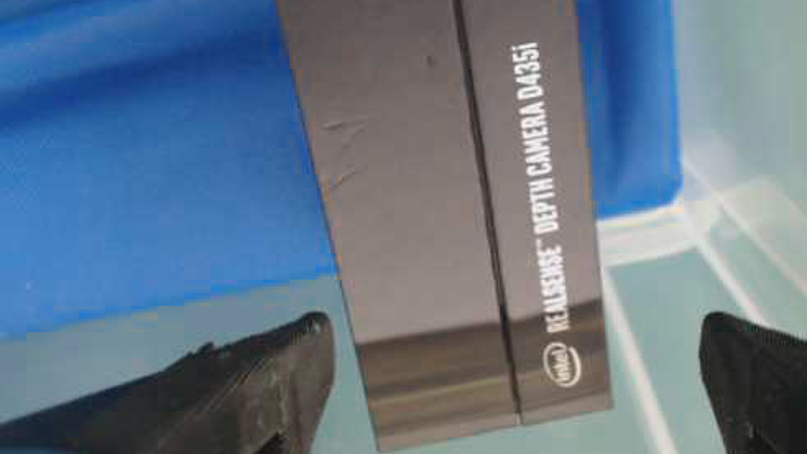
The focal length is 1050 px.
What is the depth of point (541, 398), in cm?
22.8
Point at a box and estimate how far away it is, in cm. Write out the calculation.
Location: (446, 158)
Endpoints: (317, 182), (585, 132)
Size in the image = √((585 - 317)² + (182 - 132)²) = 273 px
Real size ≈ 5.2 cm
Depth = focal length · real size / size in the image = 1050 · 5.2 / 273 = 20.0 cm
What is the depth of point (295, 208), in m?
0.295
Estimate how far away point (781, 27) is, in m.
0.251
